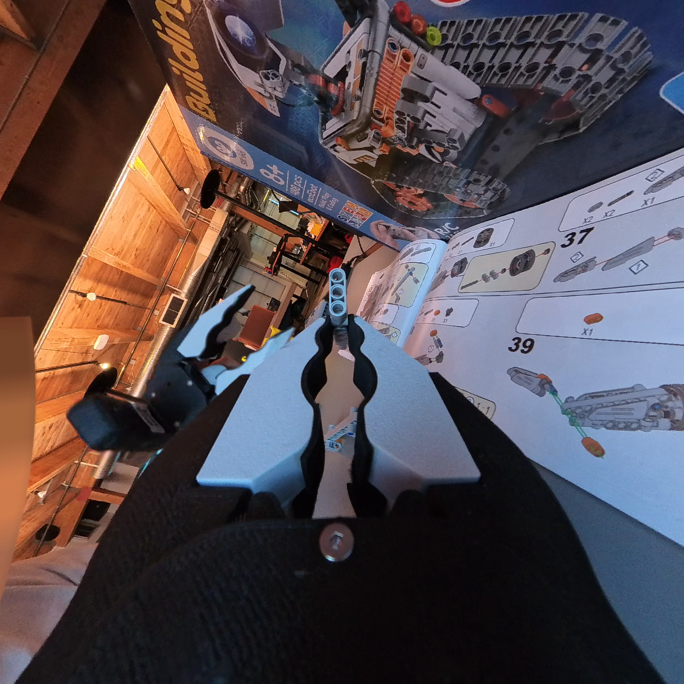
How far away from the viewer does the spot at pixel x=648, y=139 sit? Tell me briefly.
That's 102 mm.
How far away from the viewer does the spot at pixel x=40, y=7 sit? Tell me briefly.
That's 2186 mm.
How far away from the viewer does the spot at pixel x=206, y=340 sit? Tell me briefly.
That's 295 mm.
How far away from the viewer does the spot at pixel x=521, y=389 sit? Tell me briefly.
That's 123 mm.
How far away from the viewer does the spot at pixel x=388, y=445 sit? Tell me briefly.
That's 72 mm.
